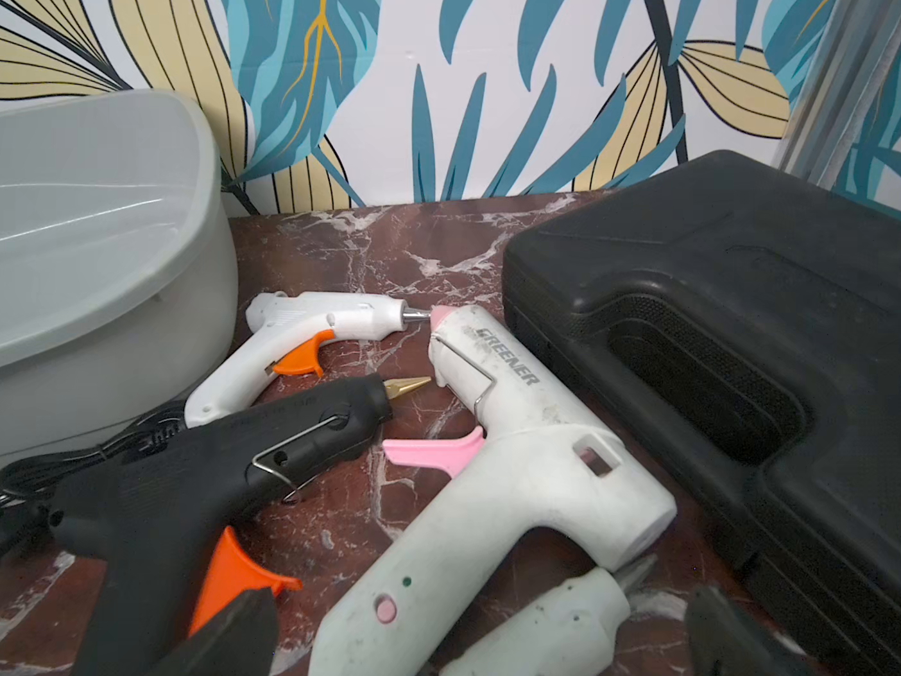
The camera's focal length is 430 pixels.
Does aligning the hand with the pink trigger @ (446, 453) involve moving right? no
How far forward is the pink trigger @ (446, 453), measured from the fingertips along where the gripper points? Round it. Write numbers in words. ten centimetres
